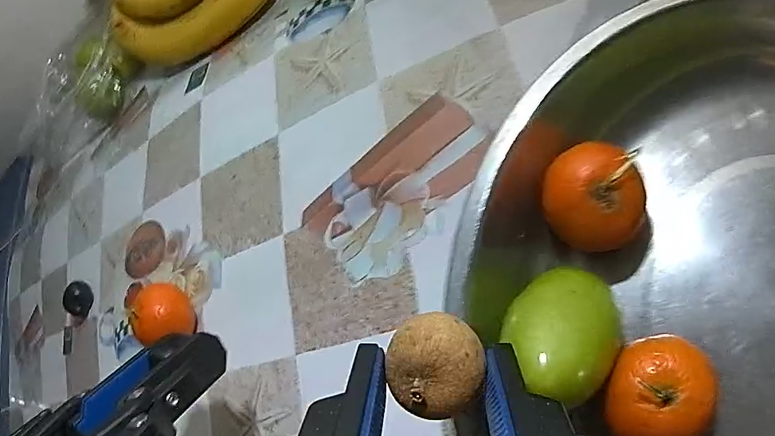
**Is it accurate to tell a viewer of this photo that the orange at [663, 388] sits on the left side of the small brown fruit at [433, 352]?
(A) yes (B) no**
B

**To drag the small brown fruit at [433, 352] away from the orange at [663, 388], should I pull it rightward in the picture?
(A) yes (B) no**
B

